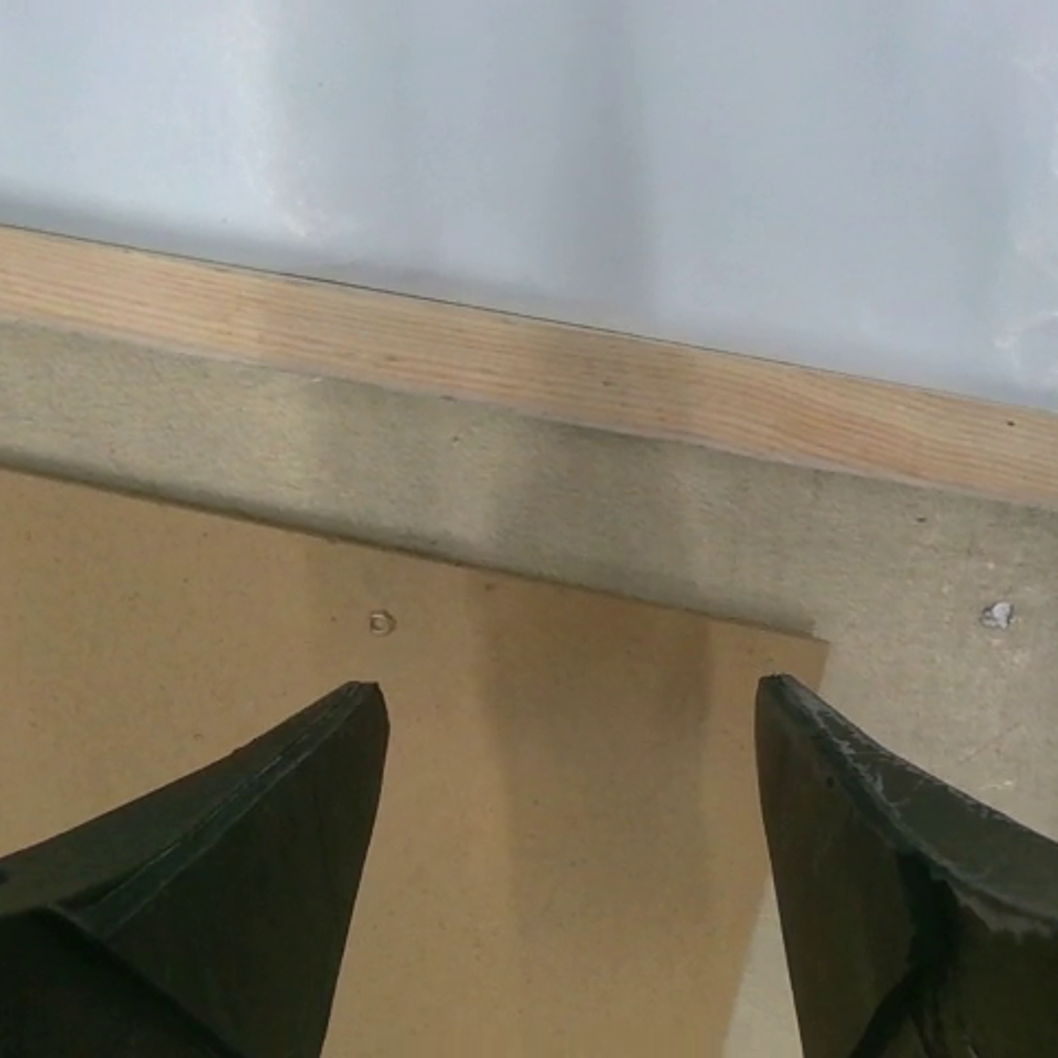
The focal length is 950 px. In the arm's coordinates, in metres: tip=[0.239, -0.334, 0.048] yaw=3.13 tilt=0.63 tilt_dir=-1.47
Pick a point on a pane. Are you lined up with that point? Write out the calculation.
Pane: at (889, 188)
Spot straight below the gripper: (592, 635)
Gap right in the picture ≈ 0.051 m
Gap up in the picture ≈ 0.080 m
Picture right, in the arm's axes = (cos(yaw), sin(yaw)) = (cos(3.13), sin(3.13)) = (-1.000, 0.012)
Picture up, in the arm's axes = (-sin(yaw), cos(yaw)) = (-0.012, -1.000)
Move = gap right · picture right + gap up · picture up = 0.051 · (-1.000, 0.012) + 0.080 · (-0.012, -1.000) = (-0.052, -0.079) m
Target = tip + move = (0.239, -0.334) + (-0.052, -0.079) = (0.187, -0.413) m
Distance to move = √((-0.052)² + (-0.079)²) = 0.095 m
Lined up (within 0.02 m)? 0.095 ≥ 0.02, so no
